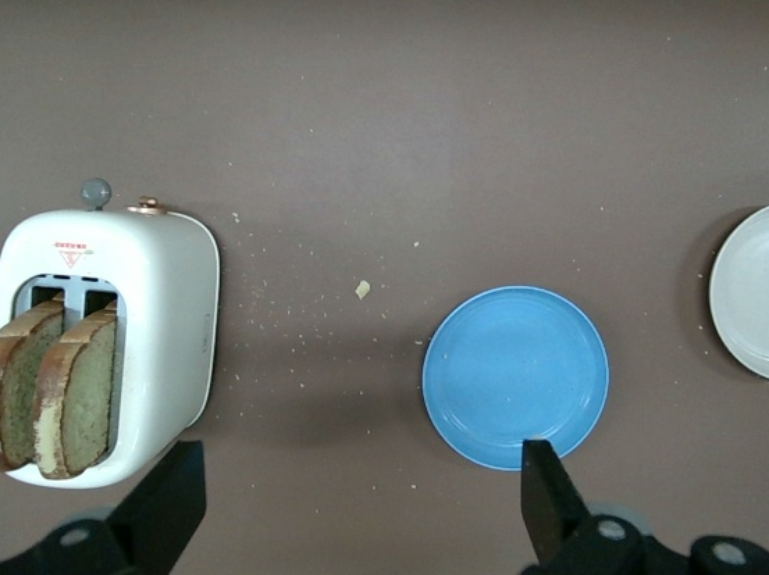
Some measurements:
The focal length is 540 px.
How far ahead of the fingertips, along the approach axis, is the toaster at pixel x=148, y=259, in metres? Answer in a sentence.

The forward offset of the toaster at pixel x=148, y=259 from the gripper's fingertips along the gripper's axis is 0.26 metres.

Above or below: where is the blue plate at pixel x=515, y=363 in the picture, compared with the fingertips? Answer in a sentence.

The blue plate at pixel x=515, y=363 appears above the fingertips in the picture.

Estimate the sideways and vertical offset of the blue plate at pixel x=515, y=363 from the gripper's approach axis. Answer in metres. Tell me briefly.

Shift 0.14 metres right and 0.10 metres down.

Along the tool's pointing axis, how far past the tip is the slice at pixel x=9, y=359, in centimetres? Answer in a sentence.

Looking down the gripper's axis, the fingertips are behind the slice at pixel x=9, y=359 by 19 centimetres.

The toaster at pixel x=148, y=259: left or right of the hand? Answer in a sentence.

Compared with the jaws, the toaster at pixel x=148, y=259 is off to the left.

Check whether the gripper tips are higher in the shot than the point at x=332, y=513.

Yes.

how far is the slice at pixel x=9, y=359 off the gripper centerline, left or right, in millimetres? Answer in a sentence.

The sideways correction needed to align the end effector with the slice at pixel x=9, y=359 is 252 millimetres left.

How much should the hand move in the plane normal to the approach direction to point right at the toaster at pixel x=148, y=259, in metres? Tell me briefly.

You'd move 0.19 metres left and 0.03 metres up.

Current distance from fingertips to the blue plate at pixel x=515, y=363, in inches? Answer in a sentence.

The Euclidean distance from the gripper fingertips to the blue plate at pixel x=515, y=363 is 18 inches.

